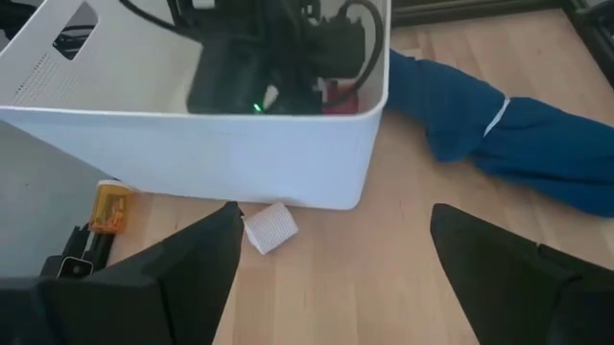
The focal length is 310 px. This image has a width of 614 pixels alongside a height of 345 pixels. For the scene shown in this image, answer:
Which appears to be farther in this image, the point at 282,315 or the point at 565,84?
the point at 565,84

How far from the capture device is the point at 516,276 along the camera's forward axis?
70 mm

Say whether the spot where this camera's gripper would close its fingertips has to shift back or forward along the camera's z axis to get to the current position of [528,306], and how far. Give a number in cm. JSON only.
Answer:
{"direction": "back", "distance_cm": 4.2}

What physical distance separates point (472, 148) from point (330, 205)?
0.186 m

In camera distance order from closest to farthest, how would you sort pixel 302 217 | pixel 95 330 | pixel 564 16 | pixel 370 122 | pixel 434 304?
pixel 95 330, pixel 370 122, pixel 434 304, pixel 302 217, pixel 564 16

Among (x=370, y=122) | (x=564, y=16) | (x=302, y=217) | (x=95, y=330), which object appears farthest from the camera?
(x=564, y=16)

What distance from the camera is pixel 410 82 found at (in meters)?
0.409

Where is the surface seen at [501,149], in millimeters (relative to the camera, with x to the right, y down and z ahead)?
(230, -25, 362)

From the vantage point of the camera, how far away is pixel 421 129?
44.1 centimetres

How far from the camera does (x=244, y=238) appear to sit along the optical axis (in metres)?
0.401

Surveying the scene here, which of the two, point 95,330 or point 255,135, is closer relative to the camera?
point 95,330

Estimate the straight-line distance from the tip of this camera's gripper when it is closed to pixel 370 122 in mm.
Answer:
107

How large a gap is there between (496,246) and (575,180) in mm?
356

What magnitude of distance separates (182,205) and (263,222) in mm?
147

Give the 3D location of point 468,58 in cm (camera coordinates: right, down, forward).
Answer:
(26.0, -17.8, 49.1)

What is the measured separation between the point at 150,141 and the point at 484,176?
0.388m

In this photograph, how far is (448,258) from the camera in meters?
0.096

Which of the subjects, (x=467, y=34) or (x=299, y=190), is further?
(x=467, y=34)

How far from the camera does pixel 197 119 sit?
0.697ft

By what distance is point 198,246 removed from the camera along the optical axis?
7.6 centimetres

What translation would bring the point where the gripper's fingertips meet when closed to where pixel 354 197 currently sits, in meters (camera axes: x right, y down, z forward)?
(0.043, 0.012, 0.235)

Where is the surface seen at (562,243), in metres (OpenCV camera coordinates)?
(0.291, 0.084, 0.347)

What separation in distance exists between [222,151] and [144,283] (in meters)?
0.216

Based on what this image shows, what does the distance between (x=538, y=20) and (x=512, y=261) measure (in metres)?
0.618

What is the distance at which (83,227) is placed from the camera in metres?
0.416

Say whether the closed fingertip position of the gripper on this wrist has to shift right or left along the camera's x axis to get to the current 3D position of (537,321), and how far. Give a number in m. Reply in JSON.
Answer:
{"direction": "right", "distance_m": 0.038}

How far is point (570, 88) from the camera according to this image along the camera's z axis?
440mm
